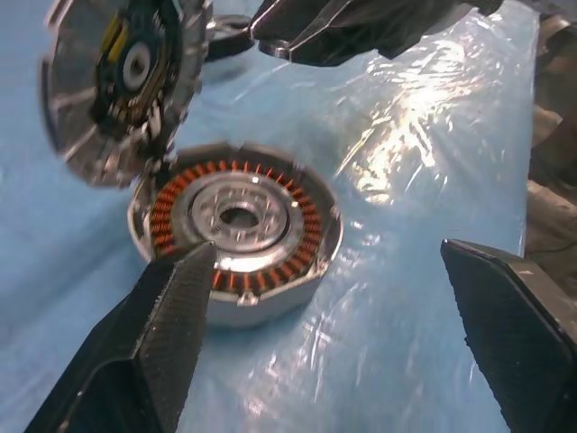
Q: Does point (192, 343) appear closer to the camera than point (219, 208) in this picture? Yes or no?
A: Yes
Q: Let me know the depth of point (96, 44).
A: 10.2 centimetres
Q: point (249, 81) or point (90, 291) nearer to camera
A: Point (90, 291)
Q: Measure the straight-line distance from point (249, 81) to point (219, 208).
A: 18.3 centimetres
Q: Point (192, 343) is how far from point (329, 63)?
A: 10.5 centimetres
Q: What's the spatial distance between point (96, 44) and point (90, 291)?
A: 10.1 centimetres
Q: How far is point (329, 63) from me, looking through this camera?
A: 12.8 centimetres
Q: How far from the camera would you say point (382, 398) is?
A: 14.6 centimetres
